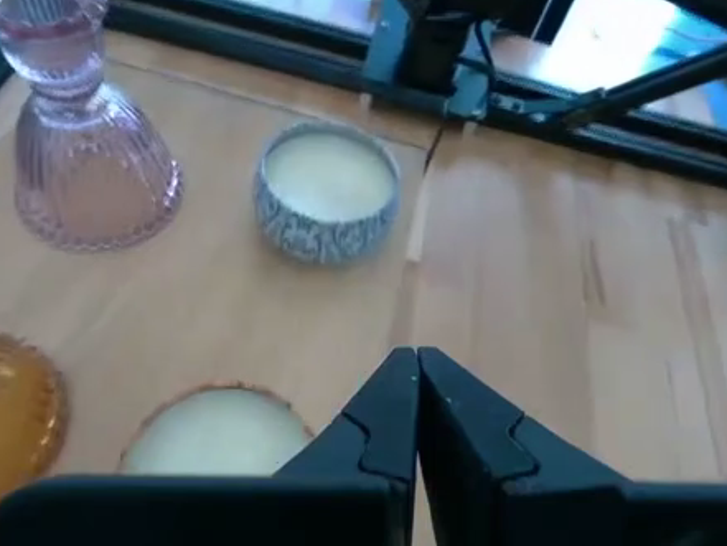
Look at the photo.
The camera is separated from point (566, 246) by 18.6 inches.
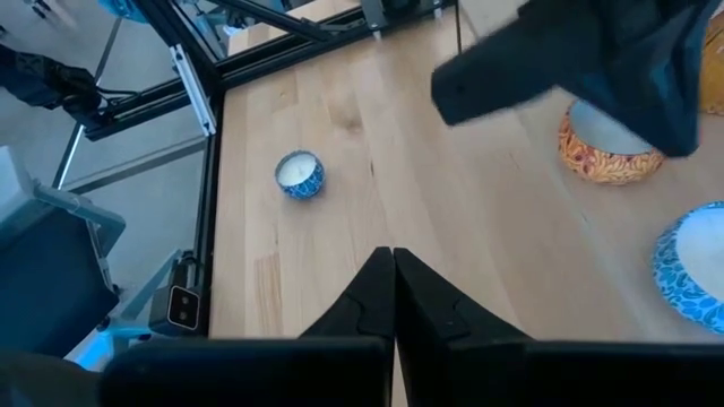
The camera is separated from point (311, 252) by 17.4 inches.
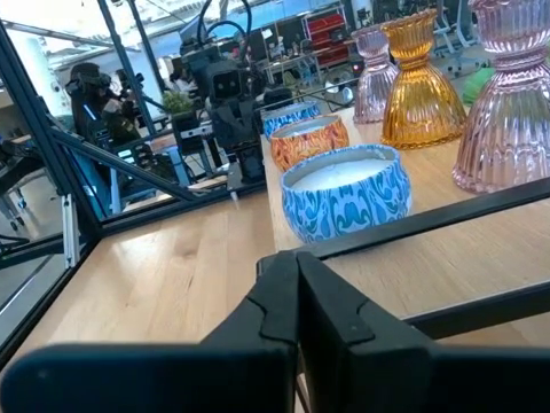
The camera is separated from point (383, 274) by 6.1 inches.
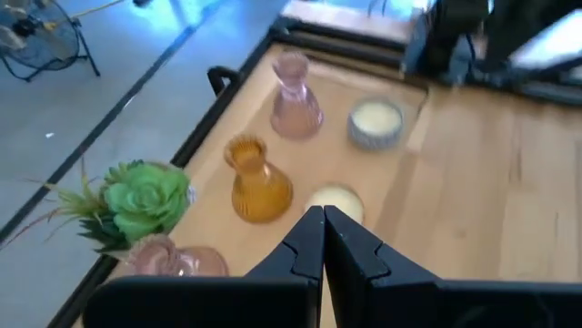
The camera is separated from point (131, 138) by 66.0 inches.
